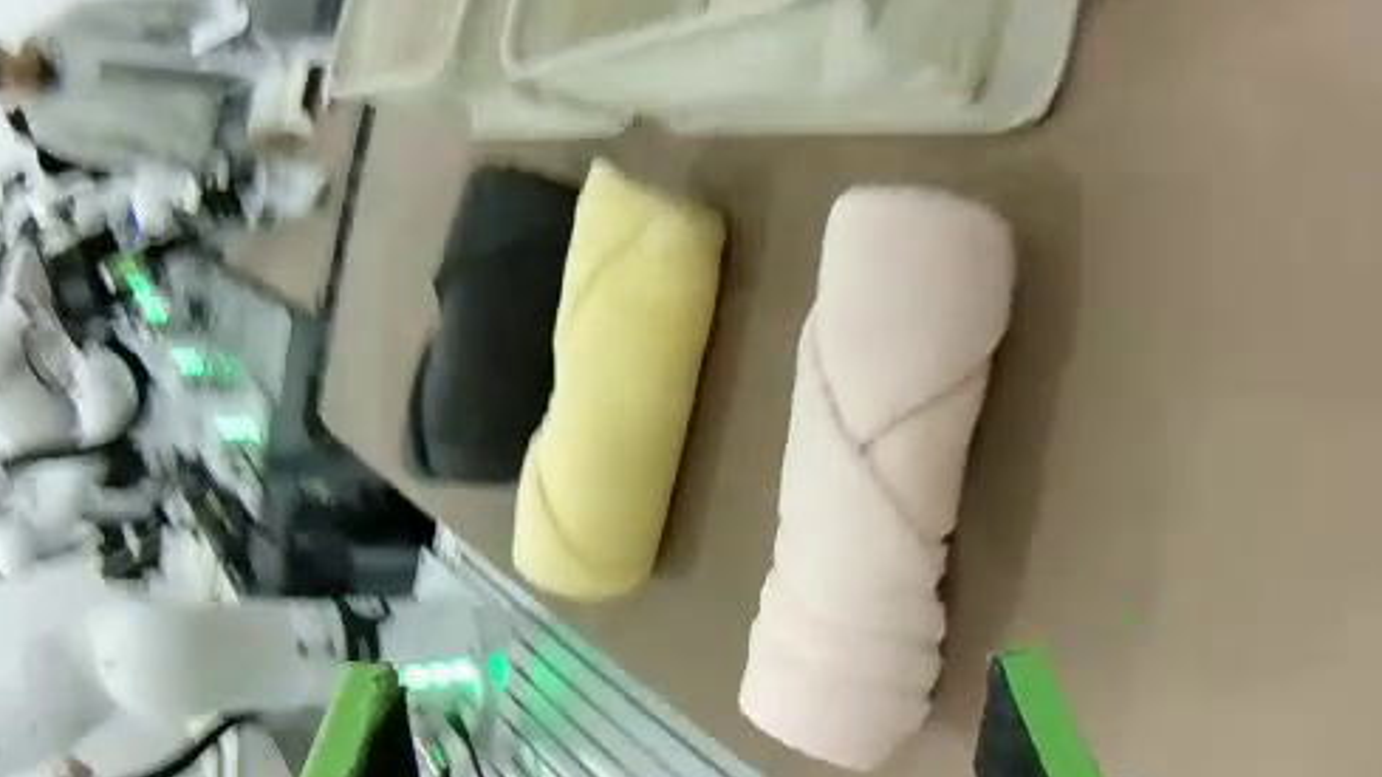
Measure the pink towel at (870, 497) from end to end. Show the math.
Actual size ~ 21.5 cm
Endpoints: (819, 758), (932, 190)
Apparent size = sqrt((932 - 819)**2 + (758 - 190)**2) = 579 px
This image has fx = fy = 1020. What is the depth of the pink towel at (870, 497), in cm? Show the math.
Depth = focal length * actual size / apparent size = 1020 * 21.5 / 579 = 37.9 cm
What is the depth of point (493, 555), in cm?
72.6
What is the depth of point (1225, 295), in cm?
32.0
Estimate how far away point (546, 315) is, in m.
0.648
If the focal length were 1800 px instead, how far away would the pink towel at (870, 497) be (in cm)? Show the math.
Depth = focal length * actual size / apparent size = 1800 * 21.5 / 579 = 66.8 cm
